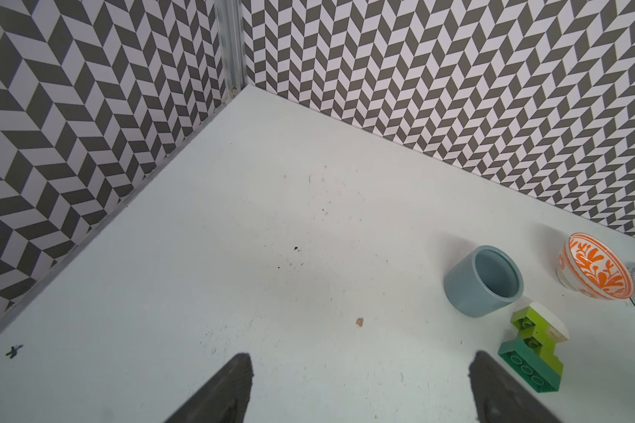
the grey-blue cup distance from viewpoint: 32.6 centimetres
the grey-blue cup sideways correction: Right by 16.0 centimetres
